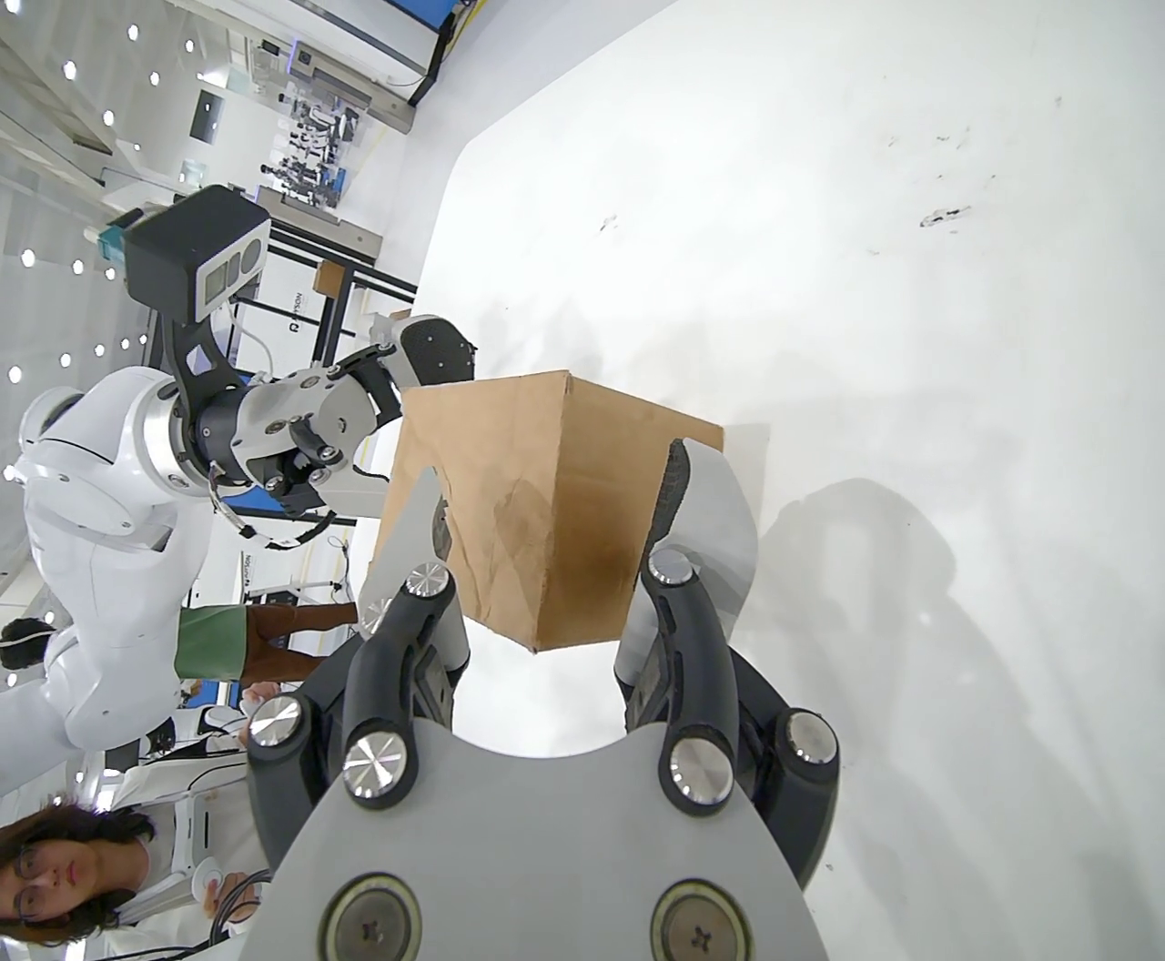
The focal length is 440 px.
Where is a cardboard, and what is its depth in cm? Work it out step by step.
Position in the image: (552, 465)
Edges: (489, 627), (578, 379)
Apparent size = √((578 - 489)² + (627 - 379)²) = 263 px
True size ≈ 7.3 cm
Distance = focal length × true size / apparent size = 440 × 7.3 / 263 = 12.2 cm
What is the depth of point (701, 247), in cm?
19.4
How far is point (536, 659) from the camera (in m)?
0.242
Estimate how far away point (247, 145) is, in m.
3.760
